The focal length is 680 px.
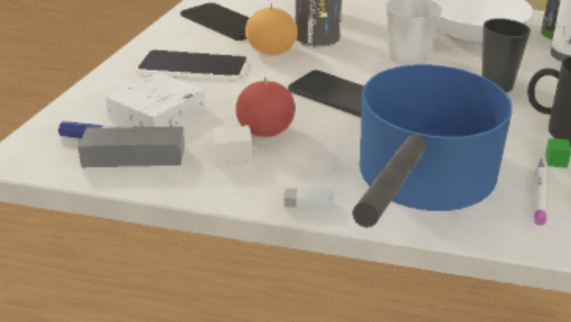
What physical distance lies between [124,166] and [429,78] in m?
0.363

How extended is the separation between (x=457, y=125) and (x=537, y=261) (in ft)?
0.766

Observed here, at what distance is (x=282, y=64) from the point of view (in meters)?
1.016

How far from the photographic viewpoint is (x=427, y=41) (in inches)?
39.07

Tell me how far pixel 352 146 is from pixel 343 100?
9.9 cm

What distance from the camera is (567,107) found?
31.75 inches

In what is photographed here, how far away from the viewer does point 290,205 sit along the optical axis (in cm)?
73.3

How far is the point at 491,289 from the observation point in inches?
75.06

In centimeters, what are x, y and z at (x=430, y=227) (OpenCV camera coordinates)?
(15.1, 7.1, 70.5)

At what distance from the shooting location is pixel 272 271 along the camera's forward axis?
2.005m

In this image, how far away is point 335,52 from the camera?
1054 mm

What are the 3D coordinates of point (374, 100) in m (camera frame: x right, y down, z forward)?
(0.105, -0.070, 0.800)

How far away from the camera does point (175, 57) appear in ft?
3.331

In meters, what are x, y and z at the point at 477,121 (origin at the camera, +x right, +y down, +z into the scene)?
(0.235, -0.047, 0.810)

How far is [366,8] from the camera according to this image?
1.210 m
